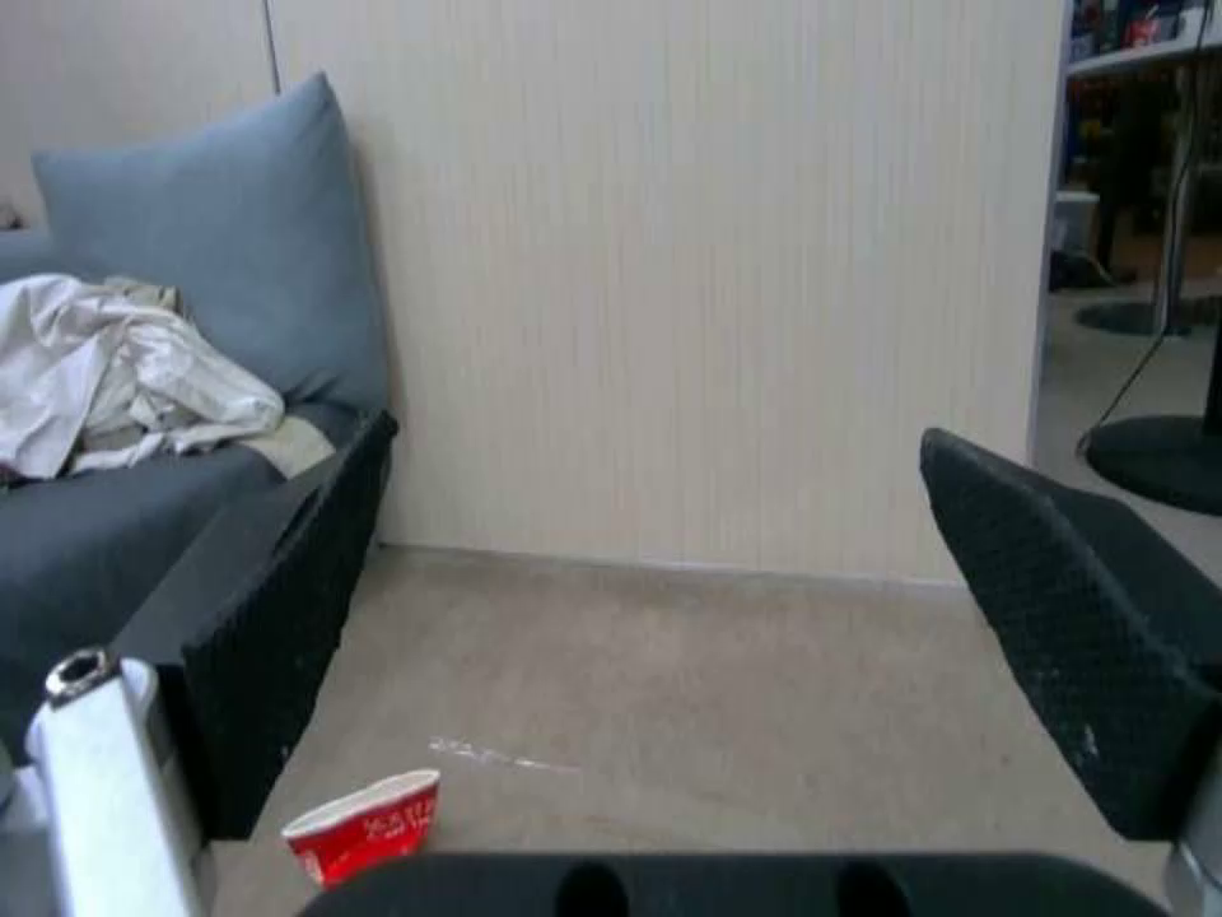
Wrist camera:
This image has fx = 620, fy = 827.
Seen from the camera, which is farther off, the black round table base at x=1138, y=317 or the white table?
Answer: The black round table base is deeper.
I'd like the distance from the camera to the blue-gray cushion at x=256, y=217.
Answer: Depth: 1.052 metres.
